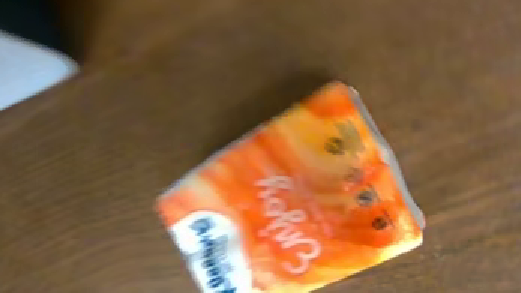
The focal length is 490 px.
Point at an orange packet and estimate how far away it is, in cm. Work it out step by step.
Pixel: (292, 212)
Opposite edges: (188, 262), (393, 154)
Size in the image = sqrt((393 - 188)^2 + (262 - 154)^2) = 232 px
Real size ≈ 7.6 cm
Distance from the camera = focal length * real size / size in the image = 490 * 7.6 / 232 = 16.1 cm
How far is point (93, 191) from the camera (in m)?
0.212
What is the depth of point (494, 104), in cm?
14.8
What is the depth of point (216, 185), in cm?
15.8
